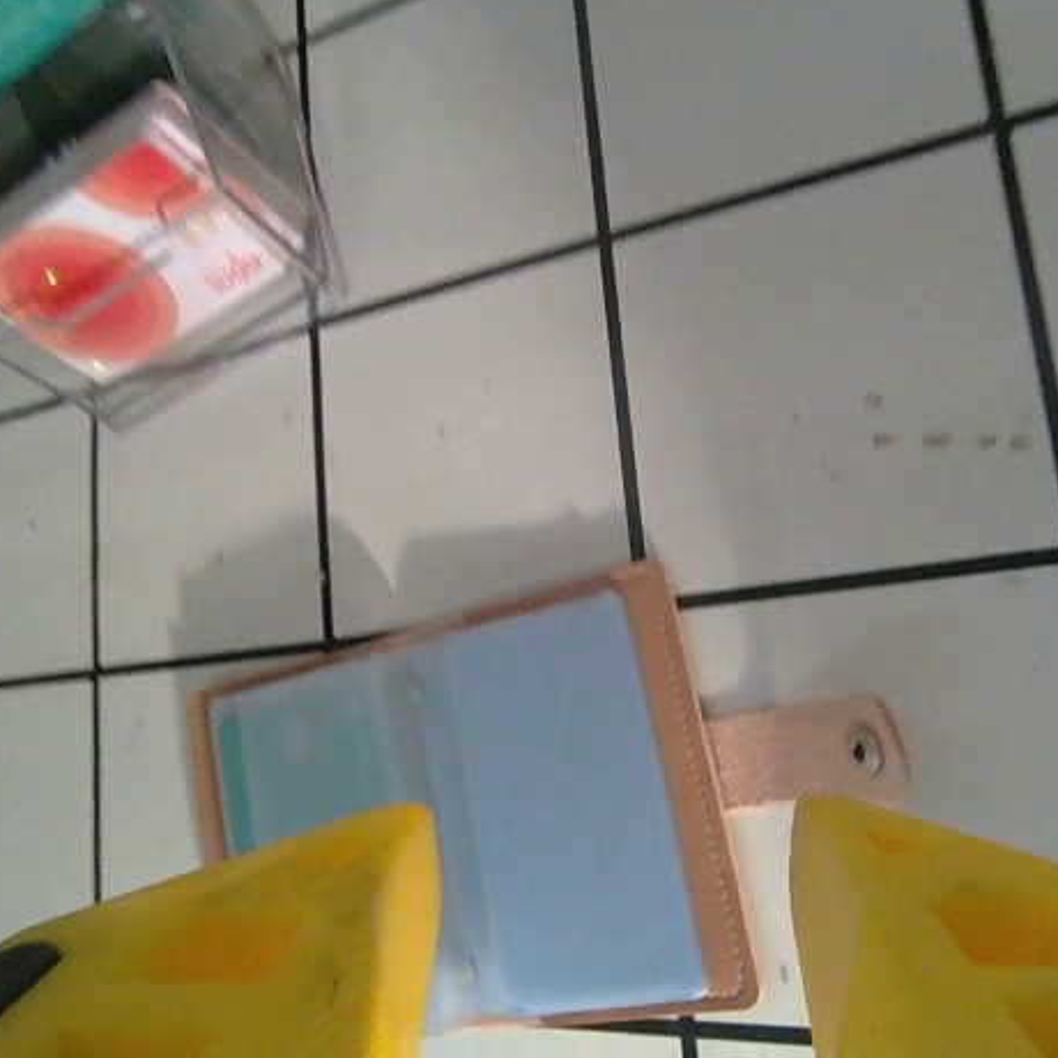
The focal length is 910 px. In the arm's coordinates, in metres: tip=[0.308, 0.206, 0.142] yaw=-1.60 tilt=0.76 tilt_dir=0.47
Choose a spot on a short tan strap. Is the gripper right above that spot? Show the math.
Short tan strap: pixel (783, 753)
Where the gripper would land: (837, 759)
Offset right in the picture ≈ -0.013 m
Offset up in the picture ≈ 0.002 m
Picture right, in the arm's axes = (cos(yaw), sin(yaw)) = (cos(-1.60), sin(-1.60)) = (-0.029, -1.000)
Picture up, in the arm's axes = (-sin(yaw), cos(yaw)) = (1.000, -0.029)
Move = offset right × picture right + offset up × picture up = -0.013 × (-0.029, -1.000) + 0.002 × (1.000, -0.029) = (0.002, 0.013) m
Goal = tip + move = (0.308, 0.206) + (0.002, 0.013) = (0.310, 0.219) m
Distance to move = √(0.002² + 0.013²) = 0.013 m
Lined up (within 0.02 m)? 0.013 < 0.02, so yes
